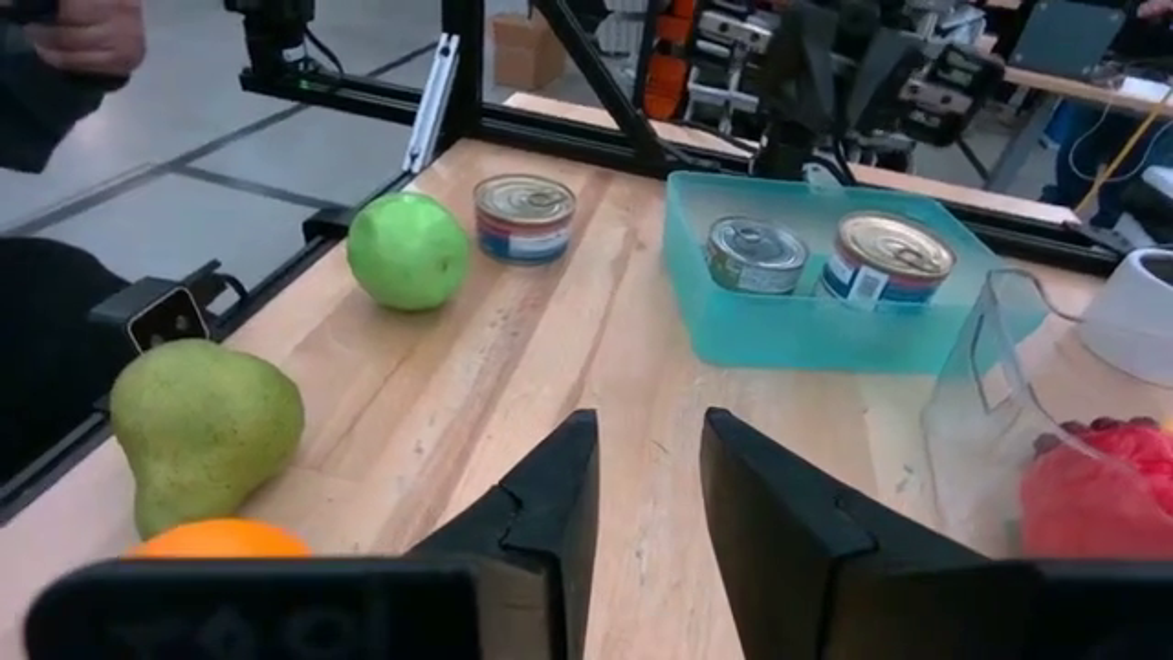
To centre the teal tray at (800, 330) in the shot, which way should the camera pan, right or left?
Right.
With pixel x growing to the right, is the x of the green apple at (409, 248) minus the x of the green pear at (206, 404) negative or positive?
Positive.
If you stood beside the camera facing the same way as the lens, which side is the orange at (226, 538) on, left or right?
Left.
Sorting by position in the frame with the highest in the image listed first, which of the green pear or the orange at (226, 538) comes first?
The green pear.
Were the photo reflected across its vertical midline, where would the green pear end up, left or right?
Right.
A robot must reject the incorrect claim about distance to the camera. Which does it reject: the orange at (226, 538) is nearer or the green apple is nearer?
The green apple is nearer.
